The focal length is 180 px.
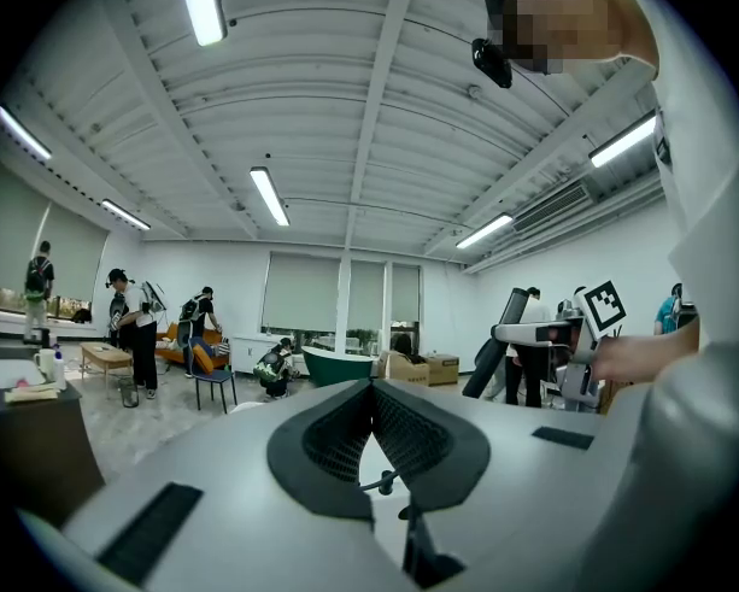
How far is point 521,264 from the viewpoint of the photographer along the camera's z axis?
2.923 metres

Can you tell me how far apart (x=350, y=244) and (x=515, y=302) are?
3.523 metres

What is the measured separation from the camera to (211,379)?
1.447 m

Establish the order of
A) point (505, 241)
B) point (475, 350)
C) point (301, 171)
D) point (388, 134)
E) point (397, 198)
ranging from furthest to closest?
point (475, 350) > point (505, 241) > point (397, 198) > point (301, 171) > point (388, 134)

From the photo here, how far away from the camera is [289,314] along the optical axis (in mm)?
3496

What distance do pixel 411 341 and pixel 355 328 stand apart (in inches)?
50.87

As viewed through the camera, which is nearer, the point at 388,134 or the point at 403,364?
the point at 388,134

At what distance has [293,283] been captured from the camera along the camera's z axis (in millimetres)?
3583

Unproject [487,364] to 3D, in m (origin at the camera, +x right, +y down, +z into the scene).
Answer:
(0.172, 0.101, 0.230)

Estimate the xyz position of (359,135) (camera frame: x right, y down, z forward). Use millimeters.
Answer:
(-88, -1528, 1386)

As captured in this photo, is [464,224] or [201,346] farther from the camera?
[464,224]

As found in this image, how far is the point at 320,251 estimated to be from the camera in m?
3.721

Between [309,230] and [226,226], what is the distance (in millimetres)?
1756

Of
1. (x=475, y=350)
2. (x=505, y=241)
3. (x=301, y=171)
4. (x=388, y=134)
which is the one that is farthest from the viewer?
(x=475, y=350)

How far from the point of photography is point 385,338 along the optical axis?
143.31 inches

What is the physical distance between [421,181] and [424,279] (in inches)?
93.96

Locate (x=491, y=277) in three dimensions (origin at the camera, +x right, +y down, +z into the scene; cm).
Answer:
(279.0, -40.5, 371.0)

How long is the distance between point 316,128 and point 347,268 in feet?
8.896

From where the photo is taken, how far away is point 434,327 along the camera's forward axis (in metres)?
3.896

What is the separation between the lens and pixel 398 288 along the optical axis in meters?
3.974

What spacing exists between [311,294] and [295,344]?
1.063 m

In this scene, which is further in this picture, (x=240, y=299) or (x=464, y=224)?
(x=240, y=299)

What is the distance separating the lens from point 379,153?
160.0 cm
